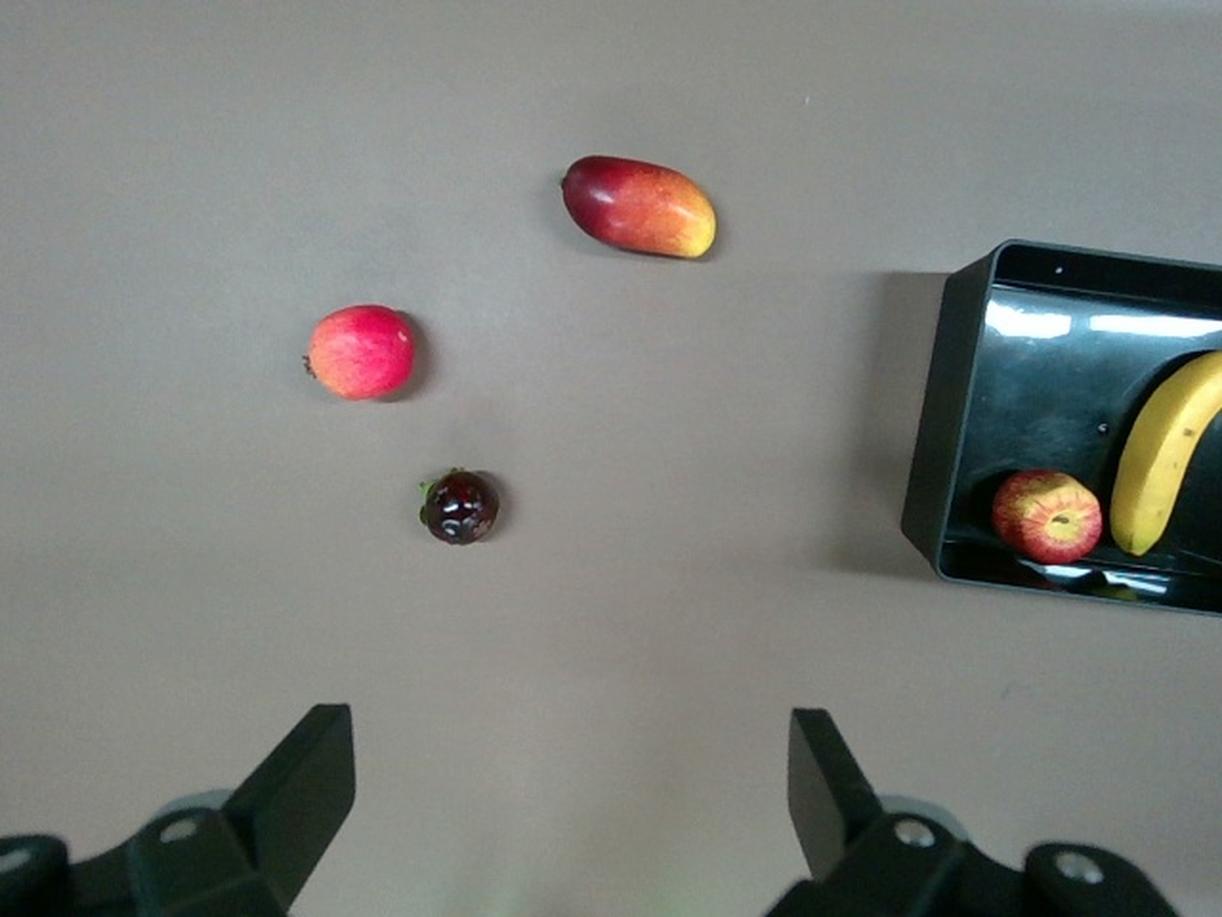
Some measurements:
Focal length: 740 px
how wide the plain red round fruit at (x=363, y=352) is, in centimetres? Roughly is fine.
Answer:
Close to 8 cm.
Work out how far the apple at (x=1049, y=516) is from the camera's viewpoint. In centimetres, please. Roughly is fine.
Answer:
I'd estimate 56 cm.
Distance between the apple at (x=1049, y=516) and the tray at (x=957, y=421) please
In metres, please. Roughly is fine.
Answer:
It comes to 0.11 m.
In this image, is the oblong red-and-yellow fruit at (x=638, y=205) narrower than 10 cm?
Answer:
yes
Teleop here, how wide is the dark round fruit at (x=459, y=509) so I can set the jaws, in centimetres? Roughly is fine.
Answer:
6 cm
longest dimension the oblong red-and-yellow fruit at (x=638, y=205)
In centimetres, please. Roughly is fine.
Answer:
12 cm or so.
